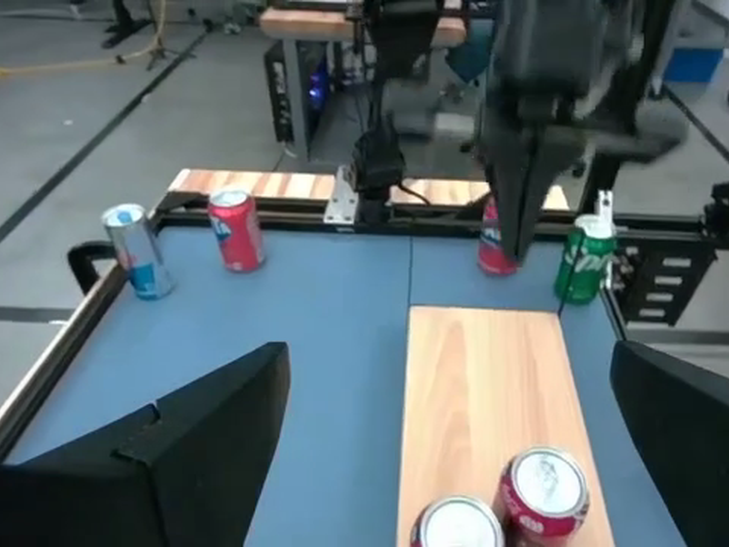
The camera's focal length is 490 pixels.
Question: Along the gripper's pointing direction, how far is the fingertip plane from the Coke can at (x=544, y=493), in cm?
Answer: 18.5 centimeters from the fingertips.

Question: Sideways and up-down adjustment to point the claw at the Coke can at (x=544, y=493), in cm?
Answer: About 9.0 centimeters right and 21.3 centimeters down.

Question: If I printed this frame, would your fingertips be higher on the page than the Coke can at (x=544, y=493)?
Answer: Yes.

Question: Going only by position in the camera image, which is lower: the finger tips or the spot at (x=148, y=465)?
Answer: In the camera image, the spot at (x=148, y=465) appears lower than the finger tips.

